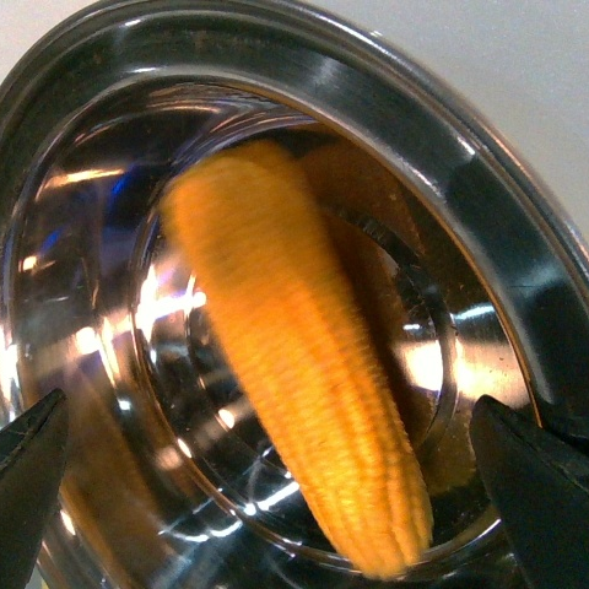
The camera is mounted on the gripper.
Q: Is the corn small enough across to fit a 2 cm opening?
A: no
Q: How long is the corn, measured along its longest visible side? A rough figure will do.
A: About 15 cm, I think.
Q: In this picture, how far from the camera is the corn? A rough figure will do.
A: Approximately 15 cm.
